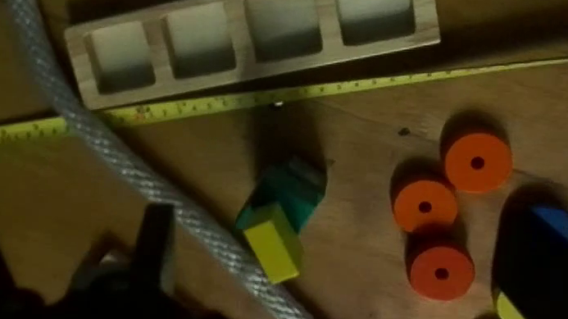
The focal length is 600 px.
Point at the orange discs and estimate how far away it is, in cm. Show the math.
Pixel: (458, 178)
Edges: (443, 161), (512, 161)
Span in the image = 512 - 443 = 69 px
Physical span: about 3.7 cm
Depth = focal length * physical span / span in the image = 600 * 3.7 / 69 = 32.2 cm
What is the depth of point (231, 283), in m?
0.402
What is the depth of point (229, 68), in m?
0.357
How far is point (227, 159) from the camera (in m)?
0.382
